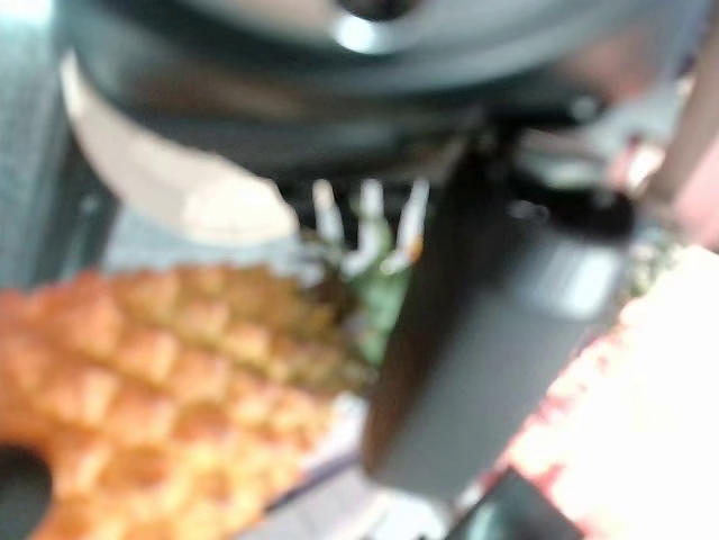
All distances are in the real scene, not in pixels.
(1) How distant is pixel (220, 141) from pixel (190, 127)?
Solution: 0.2 inches
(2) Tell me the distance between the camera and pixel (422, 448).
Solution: 3.7 inches
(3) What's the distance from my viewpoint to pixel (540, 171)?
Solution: 2.0 inches
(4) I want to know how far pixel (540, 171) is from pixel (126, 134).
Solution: 9.2 inches
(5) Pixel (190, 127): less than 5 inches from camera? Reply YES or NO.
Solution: YES
